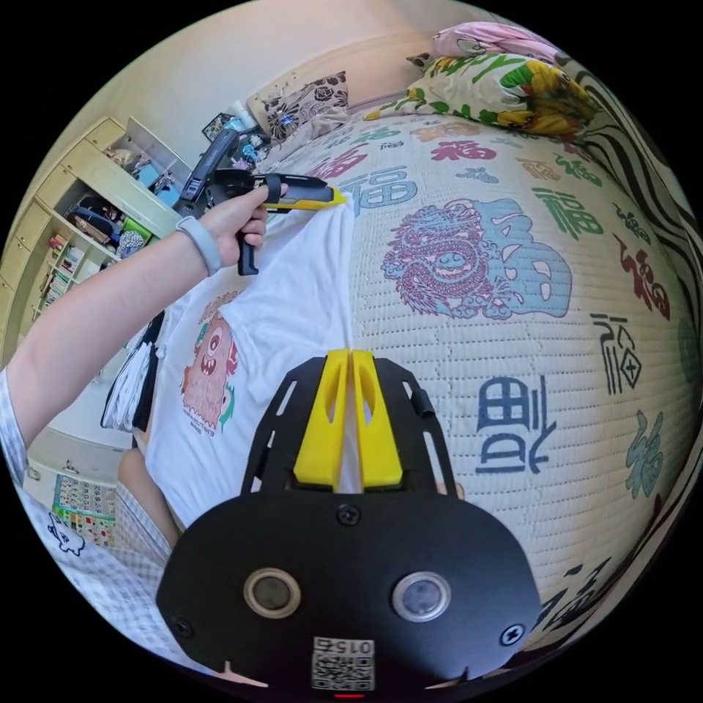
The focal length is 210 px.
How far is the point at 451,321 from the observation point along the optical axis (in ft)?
0.521

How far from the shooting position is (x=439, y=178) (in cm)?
22.9

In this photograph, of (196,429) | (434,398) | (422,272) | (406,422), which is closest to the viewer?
(406,422)

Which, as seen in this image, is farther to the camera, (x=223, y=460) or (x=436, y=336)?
(x=223, y=460)

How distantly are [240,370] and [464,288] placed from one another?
27.7cm

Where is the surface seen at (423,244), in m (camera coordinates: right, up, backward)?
(0.080, 0.120, -0.196)

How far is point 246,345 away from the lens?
0.264 meters

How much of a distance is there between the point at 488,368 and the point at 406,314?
8.4 centimetres

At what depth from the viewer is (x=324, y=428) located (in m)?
0.073

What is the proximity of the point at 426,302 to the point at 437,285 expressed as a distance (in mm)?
22

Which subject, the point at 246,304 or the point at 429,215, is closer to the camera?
the point at 429,215

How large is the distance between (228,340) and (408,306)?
26.8 centimetres

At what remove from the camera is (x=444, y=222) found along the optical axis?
196mm

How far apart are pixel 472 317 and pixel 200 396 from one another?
15.34 inches

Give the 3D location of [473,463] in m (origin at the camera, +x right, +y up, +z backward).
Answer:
(0.088, -0.077, -0.120)

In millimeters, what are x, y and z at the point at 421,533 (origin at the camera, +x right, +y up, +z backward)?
(18, -45, -39)

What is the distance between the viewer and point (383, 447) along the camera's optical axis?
0.218ft

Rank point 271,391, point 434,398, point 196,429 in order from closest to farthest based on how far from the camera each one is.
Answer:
point 434,398
point 271,391
point 196,429

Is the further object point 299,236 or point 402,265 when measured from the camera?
point 299,236

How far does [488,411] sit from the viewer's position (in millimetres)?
127

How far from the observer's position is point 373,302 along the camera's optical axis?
0.198 m

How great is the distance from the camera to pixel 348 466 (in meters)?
0.152

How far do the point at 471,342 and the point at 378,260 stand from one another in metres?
0.132
